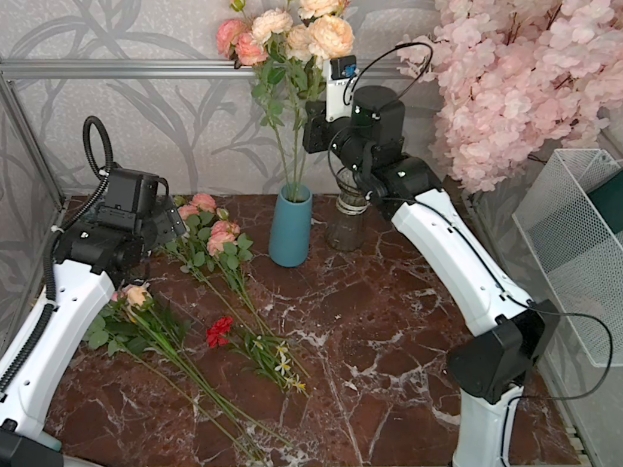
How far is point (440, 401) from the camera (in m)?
0.876
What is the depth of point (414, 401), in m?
0.876
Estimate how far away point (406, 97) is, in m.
1.044
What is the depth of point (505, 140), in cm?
74.7
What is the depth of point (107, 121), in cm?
108.6
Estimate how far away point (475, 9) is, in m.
0.723
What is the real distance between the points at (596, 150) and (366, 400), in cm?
63.1
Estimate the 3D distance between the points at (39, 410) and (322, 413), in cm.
58.0
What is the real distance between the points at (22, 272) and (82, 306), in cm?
73.0
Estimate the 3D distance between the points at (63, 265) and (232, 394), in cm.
51.2
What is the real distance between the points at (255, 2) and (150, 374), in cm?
78.3
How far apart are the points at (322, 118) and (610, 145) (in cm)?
56.0
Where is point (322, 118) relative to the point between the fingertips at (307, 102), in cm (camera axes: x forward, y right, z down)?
-9.1, 1.2, 5.2
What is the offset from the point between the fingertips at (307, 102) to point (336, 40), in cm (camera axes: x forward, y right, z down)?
-11.9, 2.8, -5.5
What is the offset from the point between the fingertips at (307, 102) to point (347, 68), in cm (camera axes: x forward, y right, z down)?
-13.2, 4.1, -0.9
